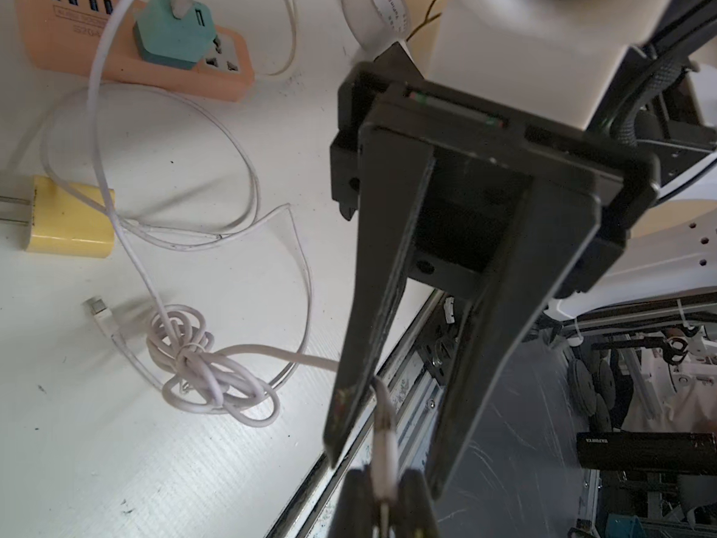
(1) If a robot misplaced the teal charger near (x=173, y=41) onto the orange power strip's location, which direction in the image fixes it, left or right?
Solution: right
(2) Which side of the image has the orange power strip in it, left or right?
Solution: left
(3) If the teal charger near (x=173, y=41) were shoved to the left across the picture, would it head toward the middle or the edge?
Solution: the edge
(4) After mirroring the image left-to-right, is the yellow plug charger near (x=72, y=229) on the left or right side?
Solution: right
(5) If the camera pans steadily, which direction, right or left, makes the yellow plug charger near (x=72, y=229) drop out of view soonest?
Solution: right
